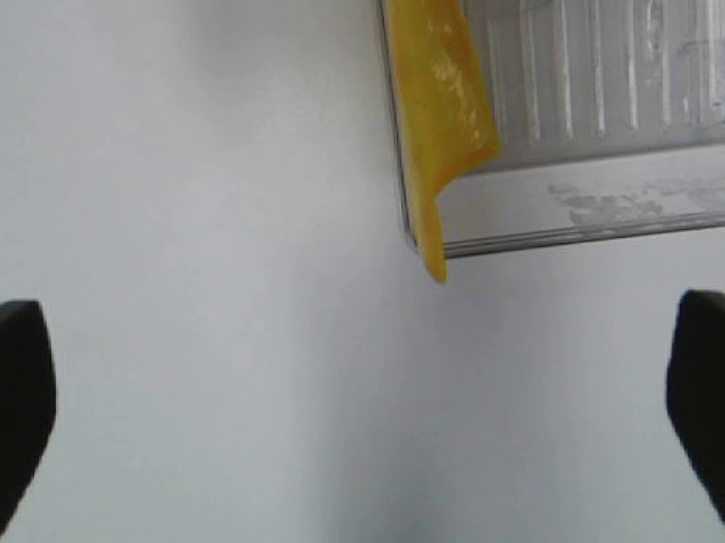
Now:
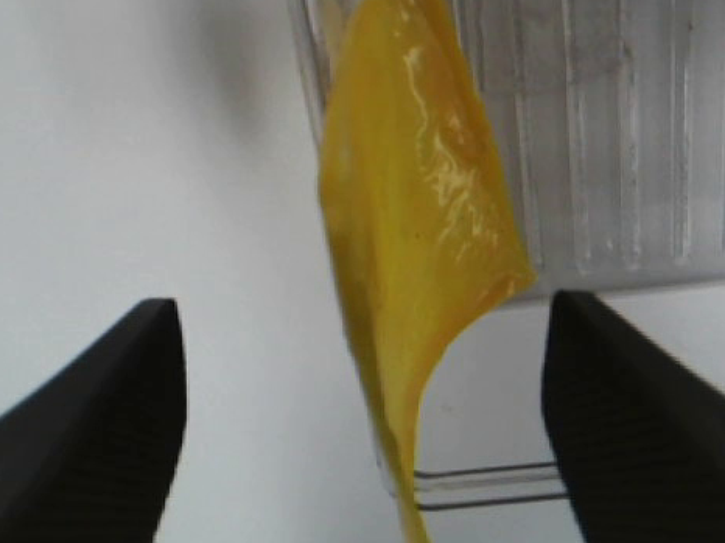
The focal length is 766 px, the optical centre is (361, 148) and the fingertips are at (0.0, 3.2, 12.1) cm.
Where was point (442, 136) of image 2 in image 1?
[441, 41]
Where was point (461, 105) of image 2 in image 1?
[453, 22]
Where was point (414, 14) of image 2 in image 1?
out of view
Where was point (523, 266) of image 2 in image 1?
[494, 138]
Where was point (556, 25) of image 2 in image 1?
out of view
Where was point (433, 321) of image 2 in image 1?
[438, 161]
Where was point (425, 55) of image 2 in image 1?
out of view
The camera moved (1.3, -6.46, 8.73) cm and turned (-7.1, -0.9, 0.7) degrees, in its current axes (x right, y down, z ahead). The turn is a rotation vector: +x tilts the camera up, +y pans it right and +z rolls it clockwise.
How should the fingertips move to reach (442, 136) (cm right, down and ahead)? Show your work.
Same point in image 1: (441, 41)
Lens distortion: small
Without the rotation = (441, 41) rotated by (7.1, 0.9, -0.7) degrees = (453, -59)
Parallax in y = -59 − 136 = -195 px
Pixels from centre = -59 − 148 = -207 px
Depth = (focal length × move down − pixels from centre × move ahead) / parallax = (766 × (-6.46) − (-207) × 8.73) / (-195) = (-4948.36 − (-1807.11)) / (-195) = -3141.25 / (-195) = 16.1 cm
Right of the camera = (x − centre x) × depth / focal length = (442 − 361) × 16.1 / 766 = 1.7 cm
Down from the camera = (y − centre y) × depth / focal length = (136 − 148) × 16.1 / 766 = -0.3 cm
From the fingertips = (right, down, depth) − fingertips = (1.7, -0.3, 16.1) − (0.0, 3.2, 12.1) = (1.7, -3.5, 4.0) cm
Between the fingers? no
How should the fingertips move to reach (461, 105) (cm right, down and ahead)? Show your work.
Same point in image 1: (453, 22)
Lens distortion: small
Without the rotation = (453, 22) rotated by (7.1, 0.9, -0.7) degrees = (466, -80)
Parallax in y = -80 − 105 = -185 px
Pixels from centre = -80 − 148 = -228 px
Depth = (focal length × move down − pixels from centre × move ahead) / parallax = (766 × (-6.46) − (-228) × 8.73) / (-185) = (-4948.36 − (-1990.44)) / (-185) = -2957.92 / (-185) = 16.0 cm
Right of the camera = (x − centre x) × depth / focal length = (461 − 361) × 16.0 / 766 = 2.1 cm
Down from the camera = (y − centre y) × depth / focal length = (105 − 148) × 16.0 / 766 = -0.9 cm
From the fingertips = (right, down, depth) − fingertips = (2.1, -0.9, 16.0) − (0.0, 3.2, 12.1) = (2.1, -4.1, 3.9) cm
Between the fingers? no
